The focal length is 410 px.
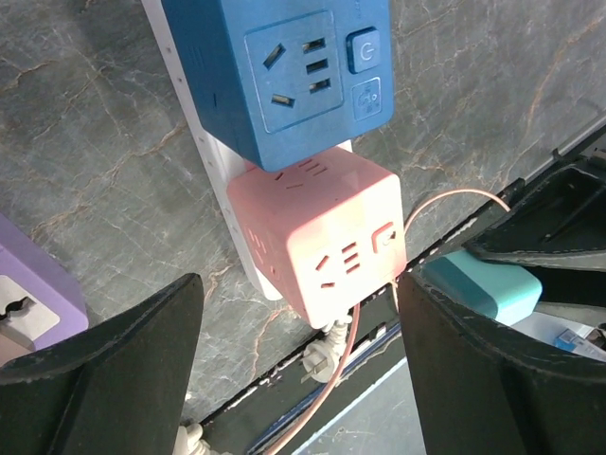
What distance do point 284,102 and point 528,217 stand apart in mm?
158

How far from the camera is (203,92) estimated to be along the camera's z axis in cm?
15.1

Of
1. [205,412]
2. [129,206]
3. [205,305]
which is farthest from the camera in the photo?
[205,412]

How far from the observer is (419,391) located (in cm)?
11.8

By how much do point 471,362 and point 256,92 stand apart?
0.092 meters

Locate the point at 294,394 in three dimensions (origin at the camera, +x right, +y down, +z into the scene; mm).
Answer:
(-7, 146, 357)

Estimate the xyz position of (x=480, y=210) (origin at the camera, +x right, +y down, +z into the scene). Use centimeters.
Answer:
(17.8, -1.7, 40.9)

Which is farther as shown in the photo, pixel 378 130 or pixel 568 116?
pixel 568 116

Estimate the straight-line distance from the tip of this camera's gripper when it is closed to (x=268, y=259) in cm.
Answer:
4.4

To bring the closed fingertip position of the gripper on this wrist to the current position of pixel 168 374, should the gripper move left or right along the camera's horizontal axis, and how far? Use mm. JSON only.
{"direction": "left", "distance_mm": 34}

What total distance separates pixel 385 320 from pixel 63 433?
353 millimetres

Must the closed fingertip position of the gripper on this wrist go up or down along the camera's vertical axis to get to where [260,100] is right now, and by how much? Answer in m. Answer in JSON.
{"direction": "up", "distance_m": 0.058}

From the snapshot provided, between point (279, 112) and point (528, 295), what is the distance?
5.85 inches

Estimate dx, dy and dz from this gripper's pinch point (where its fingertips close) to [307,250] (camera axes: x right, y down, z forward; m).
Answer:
(0.003, -0.010, 0.015)

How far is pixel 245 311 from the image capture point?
0.284 m

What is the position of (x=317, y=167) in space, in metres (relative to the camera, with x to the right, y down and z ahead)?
(0.007, -0.027, 0.187)

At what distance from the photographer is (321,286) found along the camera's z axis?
0.584ft

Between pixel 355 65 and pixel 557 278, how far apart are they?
0.577ft

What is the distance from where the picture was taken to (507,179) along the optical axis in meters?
0.411

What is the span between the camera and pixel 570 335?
73.9cm

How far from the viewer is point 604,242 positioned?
20.0cm

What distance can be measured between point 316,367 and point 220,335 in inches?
3.33

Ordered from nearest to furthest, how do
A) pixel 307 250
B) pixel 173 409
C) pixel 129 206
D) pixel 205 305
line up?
pixel 173 409 < pixel 307 250 < pixel 129 206 < pixel 205 305

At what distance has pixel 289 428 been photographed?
1.182 ft

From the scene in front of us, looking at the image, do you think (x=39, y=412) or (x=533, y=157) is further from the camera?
(x=533, y=157)

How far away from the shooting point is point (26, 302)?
173 millimetres
